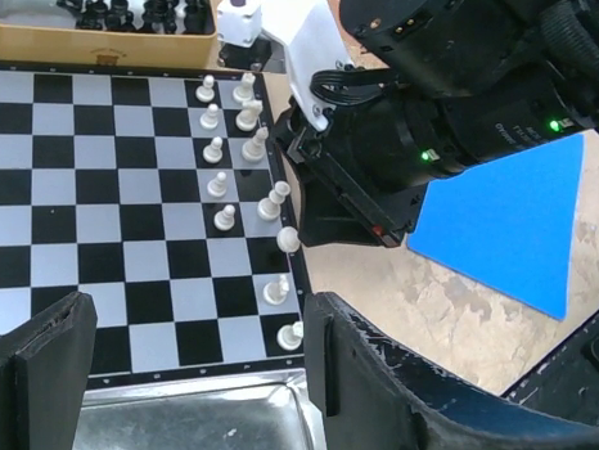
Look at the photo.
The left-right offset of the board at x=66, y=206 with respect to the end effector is 11.8 centimeters to the left.
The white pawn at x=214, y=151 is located 31.9 centimeters from the end effector's fingertips.
